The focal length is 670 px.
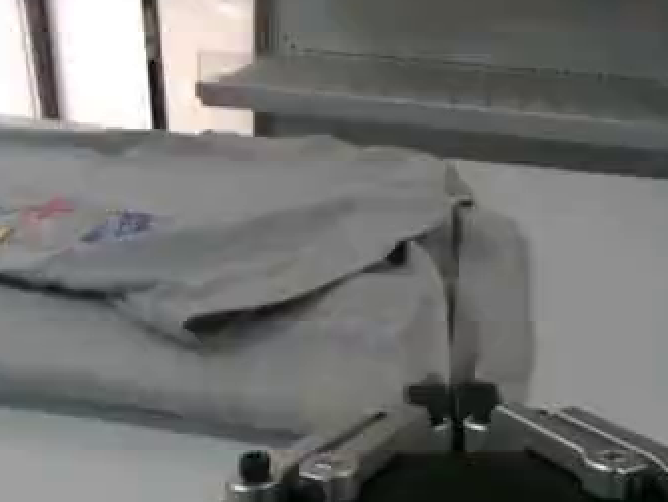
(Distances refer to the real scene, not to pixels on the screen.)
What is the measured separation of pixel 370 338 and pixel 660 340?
5.11 inches

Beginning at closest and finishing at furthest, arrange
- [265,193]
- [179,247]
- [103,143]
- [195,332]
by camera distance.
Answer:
[195,332], [179,247], [265,193], [103,143]

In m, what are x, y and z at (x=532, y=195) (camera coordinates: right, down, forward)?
(0.141, -0.039, 0.455)

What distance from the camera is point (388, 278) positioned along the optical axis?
321 millimetres

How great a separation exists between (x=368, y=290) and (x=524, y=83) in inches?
39.99

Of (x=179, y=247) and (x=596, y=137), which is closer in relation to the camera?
(x=179, y=247)

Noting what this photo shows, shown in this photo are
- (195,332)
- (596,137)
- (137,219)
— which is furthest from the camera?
(596,137)

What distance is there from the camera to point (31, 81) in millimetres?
1912

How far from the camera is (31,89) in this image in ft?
6.336

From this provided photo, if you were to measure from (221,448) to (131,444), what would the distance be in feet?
0.093

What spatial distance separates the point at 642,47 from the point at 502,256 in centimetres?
113.9

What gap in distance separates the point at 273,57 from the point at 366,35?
0.198 m

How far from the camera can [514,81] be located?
122.4 centimetres

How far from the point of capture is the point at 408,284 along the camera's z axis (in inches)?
12.42

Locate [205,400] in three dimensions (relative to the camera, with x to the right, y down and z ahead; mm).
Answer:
(-43, 52, 238)

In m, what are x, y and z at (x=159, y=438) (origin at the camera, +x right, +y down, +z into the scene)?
(-0.054, 0.060, 0.222)

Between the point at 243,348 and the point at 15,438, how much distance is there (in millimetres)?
81

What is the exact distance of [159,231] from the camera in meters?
0.364

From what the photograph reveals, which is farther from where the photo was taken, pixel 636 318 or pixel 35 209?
pixel 35 209

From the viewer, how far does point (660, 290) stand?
1.061 ft

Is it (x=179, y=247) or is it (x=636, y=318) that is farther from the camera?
(x=179, y=247)

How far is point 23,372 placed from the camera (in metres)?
0.256

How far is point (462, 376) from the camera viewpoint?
0.820ft
